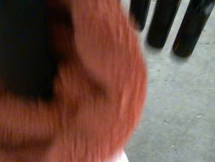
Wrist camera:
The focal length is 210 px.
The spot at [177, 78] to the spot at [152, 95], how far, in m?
0.085 meters.
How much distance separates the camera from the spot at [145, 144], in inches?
25.7 inches.
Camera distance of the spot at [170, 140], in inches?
26.2 inches.
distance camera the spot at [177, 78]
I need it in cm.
58.6 centimeters.
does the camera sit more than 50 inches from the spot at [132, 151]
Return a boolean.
False
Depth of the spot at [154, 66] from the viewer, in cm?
55.8 centimeters.
